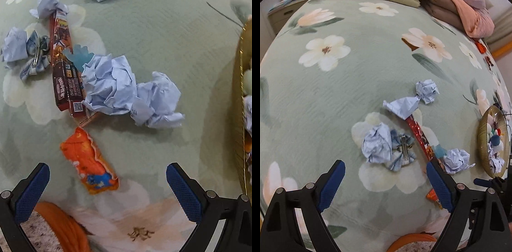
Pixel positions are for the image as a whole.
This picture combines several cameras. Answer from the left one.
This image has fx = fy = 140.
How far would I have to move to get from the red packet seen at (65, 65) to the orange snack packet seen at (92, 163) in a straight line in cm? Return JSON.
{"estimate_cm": 10.3}
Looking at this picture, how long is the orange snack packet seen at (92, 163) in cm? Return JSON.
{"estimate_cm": 7.0}
